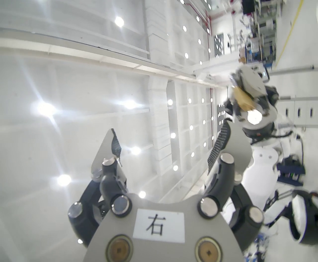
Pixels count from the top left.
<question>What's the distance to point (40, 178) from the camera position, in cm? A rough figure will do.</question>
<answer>about 372 cm</answer>
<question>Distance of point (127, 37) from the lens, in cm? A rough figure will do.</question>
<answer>about 518 cm</answer>
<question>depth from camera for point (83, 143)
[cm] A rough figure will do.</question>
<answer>about 454 cm</answer>
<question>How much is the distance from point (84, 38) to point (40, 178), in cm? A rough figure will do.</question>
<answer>about 536 cm</answer>
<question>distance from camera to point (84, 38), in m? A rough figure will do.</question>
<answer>about 4.22 m</answer>
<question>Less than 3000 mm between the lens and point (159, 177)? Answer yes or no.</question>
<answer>no</answer>
